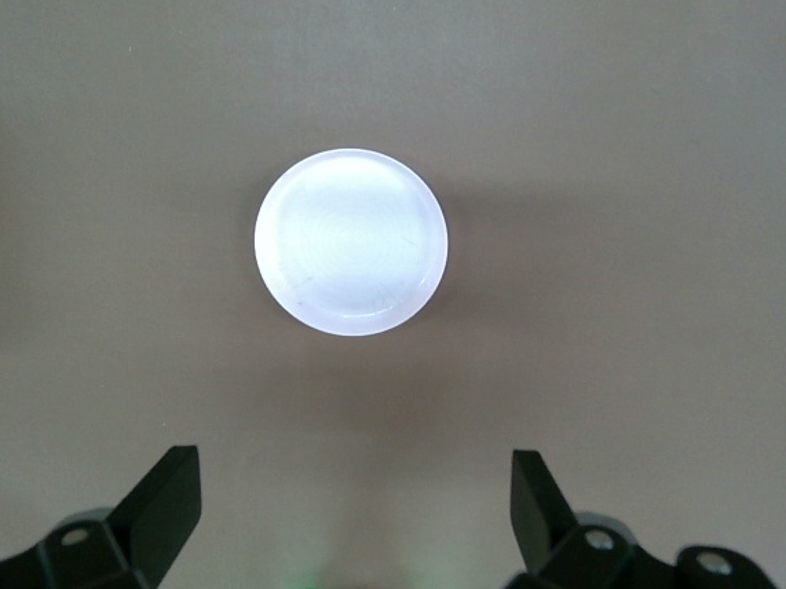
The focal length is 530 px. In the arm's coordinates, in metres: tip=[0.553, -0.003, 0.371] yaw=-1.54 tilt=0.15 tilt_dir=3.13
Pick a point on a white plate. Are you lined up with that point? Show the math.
White plate: at (351, 231)
Spot straight below the gripper: (383, 231)
Offset right in the image ≈ -0.030 m
Offset up in the image ≈ 0.000 m
Image right, in the arm's axes = (cos(yaw), sin(yaw)) = (cos(-1.54), sin(-1.54)) = (0.031, -1.000)
Image up, in the arm's axes = (-sin(yaw), cos(yaw)) = (1.000, 0.031)
Move = offset right · image right + offset up · image up = -0.030 · (0.031, -1.000) + 0.000 · (1.000, 0.031) = (-0.001, 0.030) m
New position = tip + move = (0.553, -0.003) + (-0.001, 0.030) = (0.552, 0.027) m
Distance to move = √((-0.001)² + 0.030²) = 0.030 m
Lined up (within 0.02 m)? 0.030 ≥ 0.02, so no
